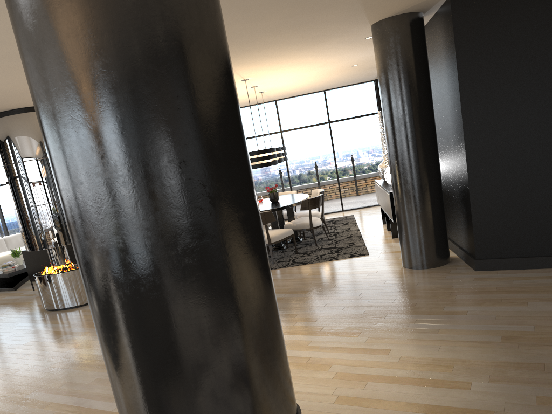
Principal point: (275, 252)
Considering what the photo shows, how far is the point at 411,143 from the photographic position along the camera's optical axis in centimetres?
517

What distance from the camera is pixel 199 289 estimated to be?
82.1 inches

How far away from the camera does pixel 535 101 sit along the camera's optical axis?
4.42 meters

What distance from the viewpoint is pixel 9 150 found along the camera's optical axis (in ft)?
20.4

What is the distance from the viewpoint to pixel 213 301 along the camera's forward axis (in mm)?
2114

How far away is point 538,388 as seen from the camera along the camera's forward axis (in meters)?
2.76

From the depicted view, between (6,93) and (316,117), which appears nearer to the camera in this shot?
(6,93)

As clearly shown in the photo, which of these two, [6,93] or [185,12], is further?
[6,93]

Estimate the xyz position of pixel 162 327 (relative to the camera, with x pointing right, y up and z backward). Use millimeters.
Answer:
(-495, -327, -2075)

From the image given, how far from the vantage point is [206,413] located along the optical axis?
2176mm

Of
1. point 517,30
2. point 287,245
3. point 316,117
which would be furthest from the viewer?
point 316,117

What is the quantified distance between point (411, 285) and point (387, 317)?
0.88 metres

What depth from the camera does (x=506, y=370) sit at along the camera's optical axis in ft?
9.92

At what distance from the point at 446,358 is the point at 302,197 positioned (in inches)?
205

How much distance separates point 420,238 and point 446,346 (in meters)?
2.12

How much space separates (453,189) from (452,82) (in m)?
1.23

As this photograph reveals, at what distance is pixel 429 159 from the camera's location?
521cm

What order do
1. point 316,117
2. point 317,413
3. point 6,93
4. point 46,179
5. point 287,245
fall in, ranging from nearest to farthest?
1. point 317,413
2. point 6,93
3. point 46,179
4. point 287,245
5. point 316,117

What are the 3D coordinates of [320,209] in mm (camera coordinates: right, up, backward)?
(1040, 1009, -11125)

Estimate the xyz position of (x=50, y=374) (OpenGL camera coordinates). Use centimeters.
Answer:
(-208, -112, -439)

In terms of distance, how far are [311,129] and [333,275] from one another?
5.74m

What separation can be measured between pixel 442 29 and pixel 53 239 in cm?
541

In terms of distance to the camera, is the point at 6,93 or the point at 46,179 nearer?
the point at 6,93
